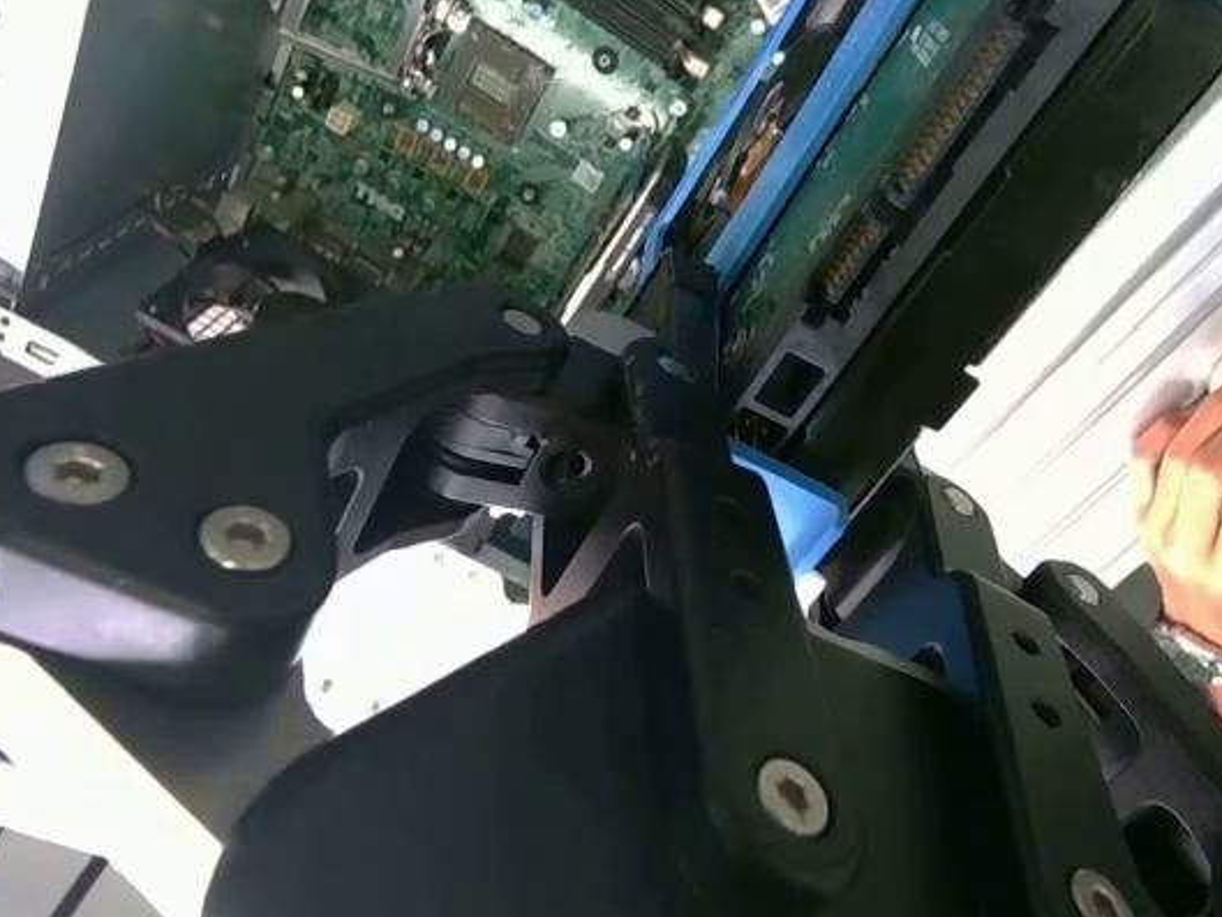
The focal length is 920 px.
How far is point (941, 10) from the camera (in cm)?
11.8
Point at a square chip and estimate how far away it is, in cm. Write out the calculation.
Position in the image: (493, 84)
Endpoints: (451, 56), (534, 106)
Size in the image = √((534 − 451)² + (106 − 56)²) = 97 px
Actual size ≈ 4.3 cm
Distance from the camera = focal length × actual size ÷ size in the image = 920 × 4.3 ÷ 97 = 40.8 cm
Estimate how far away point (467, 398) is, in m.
0.10
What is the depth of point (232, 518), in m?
0.07
